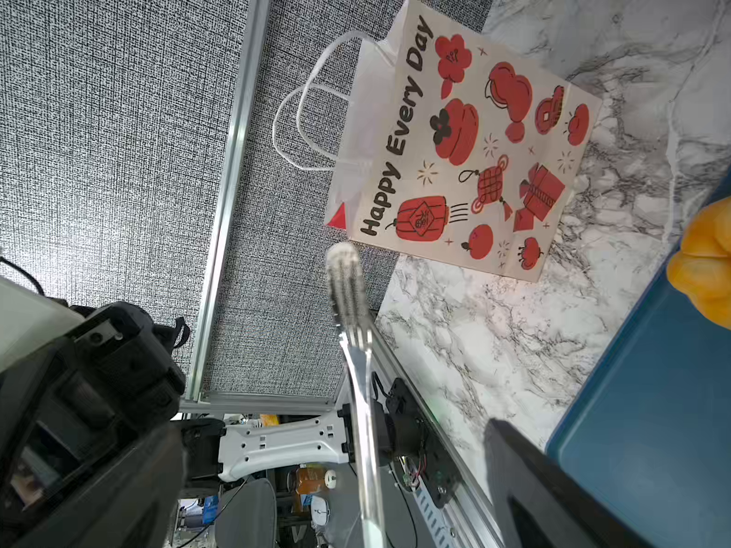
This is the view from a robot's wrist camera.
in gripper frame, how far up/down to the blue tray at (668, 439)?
down 5.9 inches
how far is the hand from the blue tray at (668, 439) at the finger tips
13.3 inches
